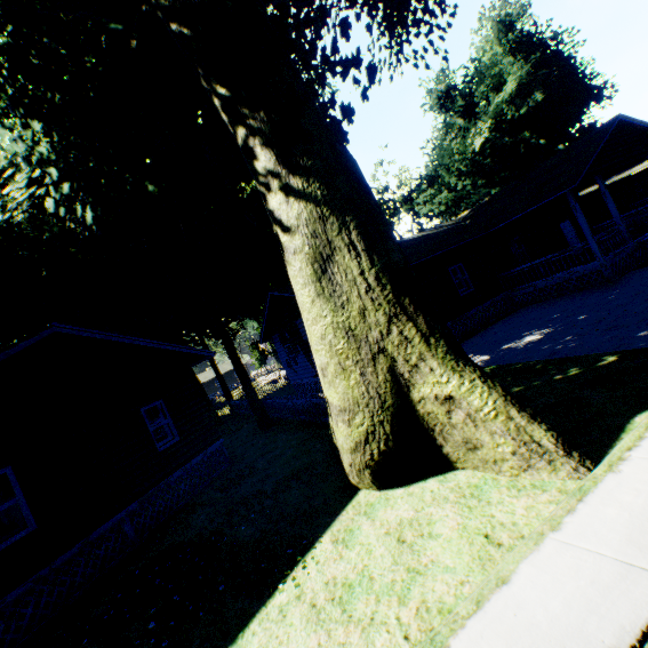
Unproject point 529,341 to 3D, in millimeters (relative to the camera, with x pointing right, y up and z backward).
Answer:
(7083, -613, -12969)

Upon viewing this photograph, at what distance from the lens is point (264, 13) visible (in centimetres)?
764

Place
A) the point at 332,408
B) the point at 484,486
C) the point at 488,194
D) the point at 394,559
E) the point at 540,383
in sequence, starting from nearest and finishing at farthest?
the point at 394,559 < the point at 484,486 < the point at 332,408 < the point at 540,383 < the point at 488,194

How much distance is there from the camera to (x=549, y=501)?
497 centimetres

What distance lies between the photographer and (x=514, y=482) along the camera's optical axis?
18.5 ft

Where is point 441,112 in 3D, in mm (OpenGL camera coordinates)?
(16800, 30323, -53672)

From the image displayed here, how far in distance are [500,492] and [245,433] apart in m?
16.6

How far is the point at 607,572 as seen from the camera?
3.57 meters

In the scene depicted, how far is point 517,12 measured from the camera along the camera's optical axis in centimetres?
3813

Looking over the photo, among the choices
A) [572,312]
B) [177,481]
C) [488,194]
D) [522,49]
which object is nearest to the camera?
[177,481]

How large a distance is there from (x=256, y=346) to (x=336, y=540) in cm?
5350

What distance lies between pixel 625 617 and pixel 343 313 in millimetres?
5447

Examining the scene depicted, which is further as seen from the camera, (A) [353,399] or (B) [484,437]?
(A) [353,399]

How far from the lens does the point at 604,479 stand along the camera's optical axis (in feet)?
15.7

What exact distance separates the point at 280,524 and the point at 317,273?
5330 millimetres

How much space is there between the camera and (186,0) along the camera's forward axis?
734 centimetres

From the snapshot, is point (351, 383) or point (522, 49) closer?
point (351, 383)

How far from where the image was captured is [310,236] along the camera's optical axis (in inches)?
298

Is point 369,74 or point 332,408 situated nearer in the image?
point 332,408

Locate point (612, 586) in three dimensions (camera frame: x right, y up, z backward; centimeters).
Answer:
(260, -239, -341)

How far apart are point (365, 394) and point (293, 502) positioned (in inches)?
134

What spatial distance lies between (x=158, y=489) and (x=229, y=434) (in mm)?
11121

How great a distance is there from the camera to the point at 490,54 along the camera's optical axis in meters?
41.4
